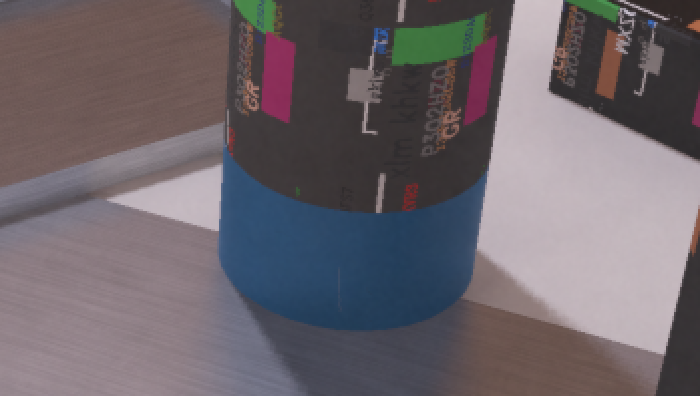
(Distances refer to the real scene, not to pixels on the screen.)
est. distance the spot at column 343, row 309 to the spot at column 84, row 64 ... 161 mm.
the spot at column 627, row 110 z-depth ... 626 mm.
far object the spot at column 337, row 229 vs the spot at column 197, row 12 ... The spot at column 197, row 12.
